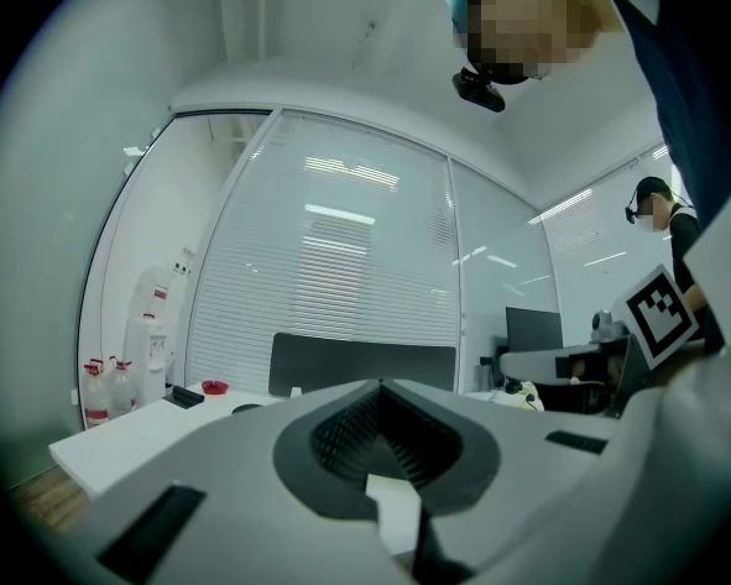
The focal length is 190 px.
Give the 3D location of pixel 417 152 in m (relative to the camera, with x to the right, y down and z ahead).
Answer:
(0.357, -1.000, 1.113)

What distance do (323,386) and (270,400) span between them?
0.204 m

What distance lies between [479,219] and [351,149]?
95.9 cm

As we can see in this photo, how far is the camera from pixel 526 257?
3.925ft

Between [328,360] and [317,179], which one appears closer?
[328,360]

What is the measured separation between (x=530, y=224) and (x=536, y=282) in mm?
607

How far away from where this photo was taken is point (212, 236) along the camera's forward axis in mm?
681

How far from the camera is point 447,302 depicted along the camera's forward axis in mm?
906

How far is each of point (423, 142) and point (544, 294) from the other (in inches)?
62.35

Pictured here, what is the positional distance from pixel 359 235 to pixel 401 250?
0.720ft

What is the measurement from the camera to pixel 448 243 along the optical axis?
99.0 cm

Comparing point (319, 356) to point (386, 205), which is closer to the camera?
point (319, 356)

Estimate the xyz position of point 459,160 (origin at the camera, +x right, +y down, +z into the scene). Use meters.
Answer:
(0.738, -1.067, 1.199)

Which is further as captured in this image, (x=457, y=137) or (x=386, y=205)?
(x=457, y=137)

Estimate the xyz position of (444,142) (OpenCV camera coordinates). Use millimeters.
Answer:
(640, -1252, 1221)

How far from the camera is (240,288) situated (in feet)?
2.249

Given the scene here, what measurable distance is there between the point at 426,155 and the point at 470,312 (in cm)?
113.9

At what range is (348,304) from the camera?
0.781m

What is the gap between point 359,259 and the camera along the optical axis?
835 millimetres

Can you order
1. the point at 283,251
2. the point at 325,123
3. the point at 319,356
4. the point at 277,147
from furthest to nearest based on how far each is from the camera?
the point at 325,123
the point at 277,147
the point at 283,251
the point at 319,356

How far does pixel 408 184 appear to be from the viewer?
1.013m

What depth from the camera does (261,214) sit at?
2.506 ft

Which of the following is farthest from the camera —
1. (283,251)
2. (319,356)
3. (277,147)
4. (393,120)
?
(393,120)
